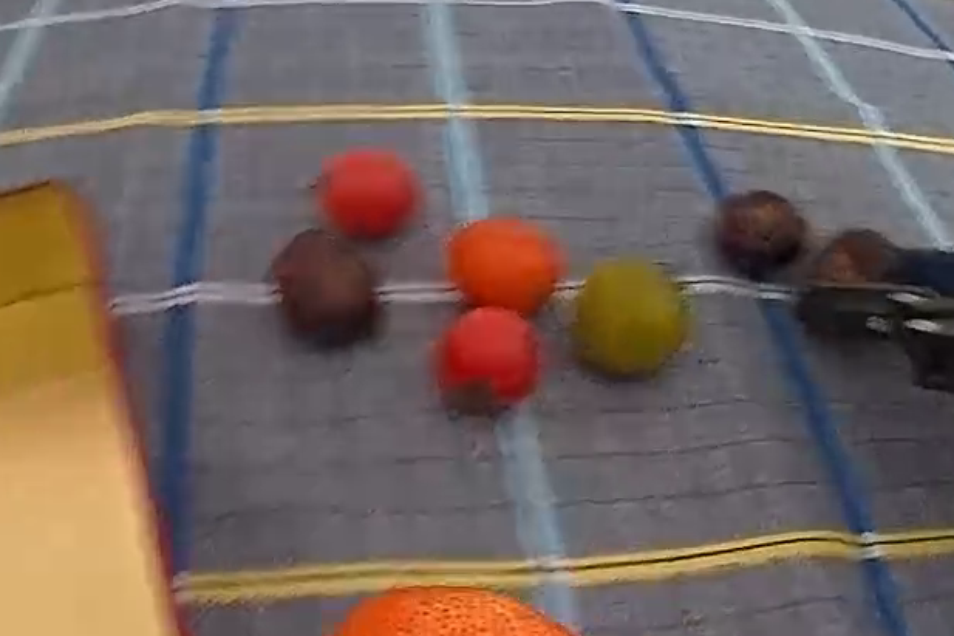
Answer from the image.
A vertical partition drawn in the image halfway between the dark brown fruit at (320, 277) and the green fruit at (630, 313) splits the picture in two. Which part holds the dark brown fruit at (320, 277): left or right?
left
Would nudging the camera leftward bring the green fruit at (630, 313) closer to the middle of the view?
no
